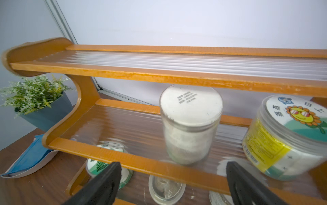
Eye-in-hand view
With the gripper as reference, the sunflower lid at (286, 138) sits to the right.
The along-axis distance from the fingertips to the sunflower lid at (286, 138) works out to 3.7 centimeters.
